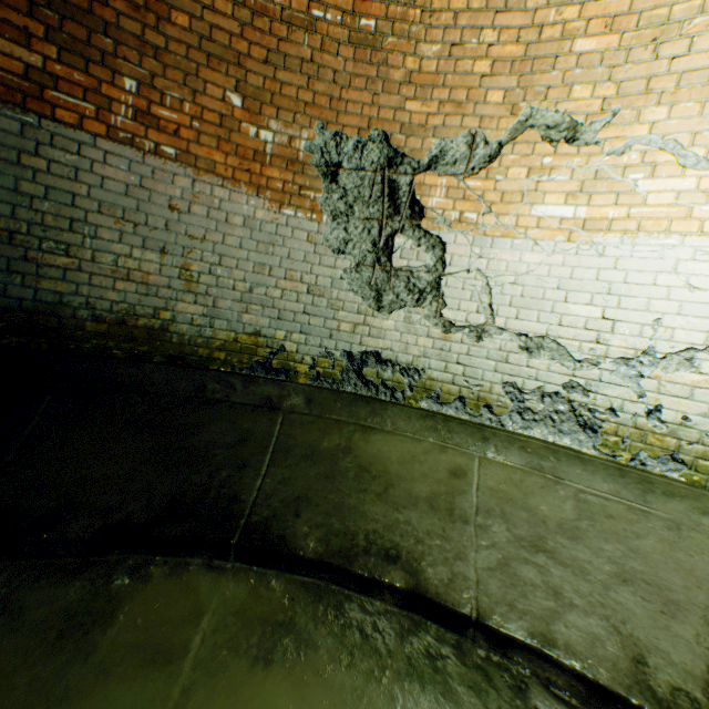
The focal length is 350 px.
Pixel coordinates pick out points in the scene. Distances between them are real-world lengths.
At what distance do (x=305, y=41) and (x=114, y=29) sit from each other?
1366 millimetres

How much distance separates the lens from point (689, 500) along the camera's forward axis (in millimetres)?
2297

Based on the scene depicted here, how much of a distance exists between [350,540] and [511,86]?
347cm

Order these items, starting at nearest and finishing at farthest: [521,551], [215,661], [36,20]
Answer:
[215,661], [521,551], [36,20]

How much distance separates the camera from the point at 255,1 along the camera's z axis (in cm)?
269

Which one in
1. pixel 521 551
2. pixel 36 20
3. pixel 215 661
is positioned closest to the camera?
pixel 215 661

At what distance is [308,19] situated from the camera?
2775mm

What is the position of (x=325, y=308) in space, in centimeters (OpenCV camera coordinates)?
(-27, -43, 328)

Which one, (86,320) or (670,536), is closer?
(670,536)

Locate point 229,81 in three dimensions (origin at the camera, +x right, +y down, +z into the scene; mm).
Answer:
(-1007, -2206, 2863)

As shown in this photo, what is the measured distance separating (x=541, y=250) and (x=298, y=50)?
254cm

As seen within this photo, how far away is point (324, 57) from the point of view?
2.90m

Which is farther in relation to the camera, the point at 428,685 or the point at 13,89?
the point at 13,89

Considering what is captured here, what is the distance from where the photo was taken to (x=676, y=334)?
2441 mm

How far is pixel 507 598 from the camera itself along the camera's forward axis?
1779mm

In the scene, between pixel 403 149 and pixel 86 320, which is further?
pixel 403 149

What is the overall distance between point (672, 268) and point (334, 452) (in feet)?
9.08

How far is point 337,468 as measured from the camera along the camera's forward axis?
8.85ft

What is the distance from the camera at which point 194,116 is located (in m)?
2.86

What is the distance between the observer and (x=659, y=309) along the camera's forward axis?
2488 millimetres

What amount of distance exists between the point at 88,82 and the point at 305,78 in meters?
1.59

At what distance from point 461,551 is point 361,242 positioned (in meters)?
2.51

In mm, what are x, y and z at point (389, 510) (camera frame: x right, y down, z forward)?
(232, 1034, 2355)
